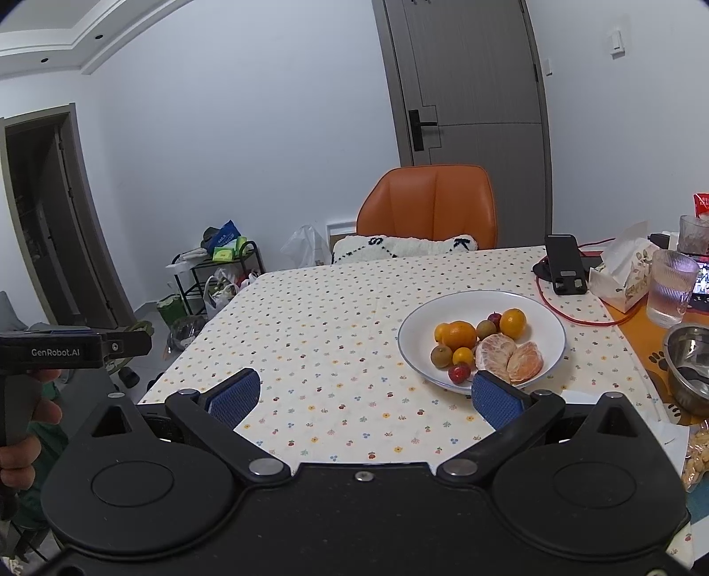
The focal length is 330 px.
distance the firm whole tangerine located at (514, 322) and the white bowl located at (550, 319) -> 5 cm.
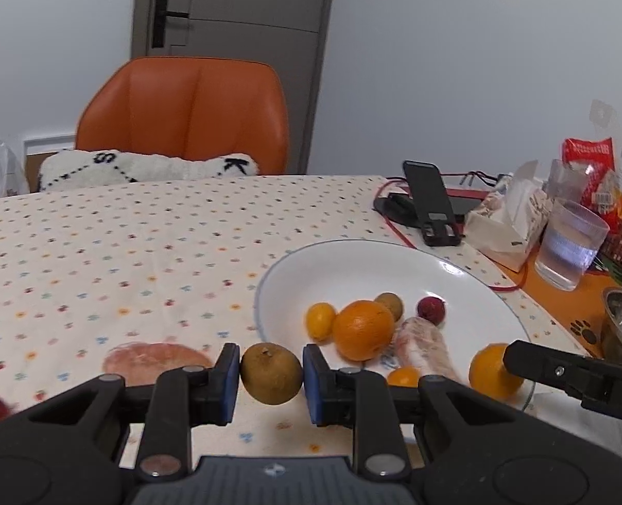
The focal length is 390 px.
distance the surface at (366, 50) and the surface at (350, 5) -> 27 cm.
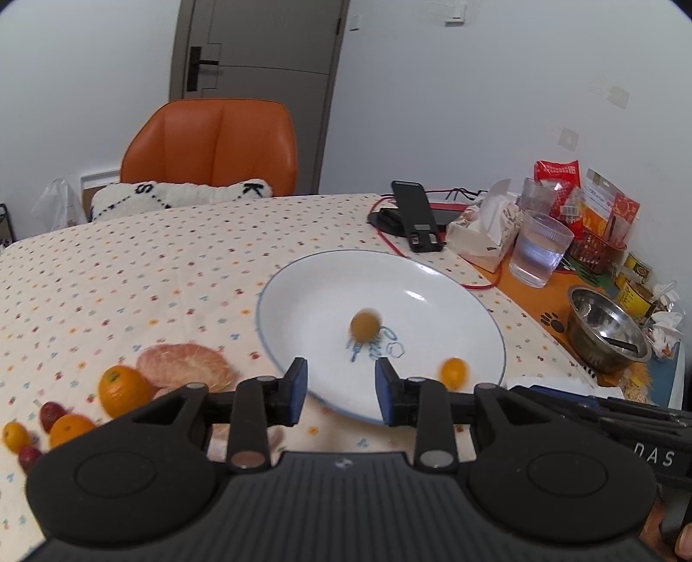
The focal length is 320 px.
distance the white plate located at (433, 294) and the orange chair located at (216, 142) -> 70 cm.
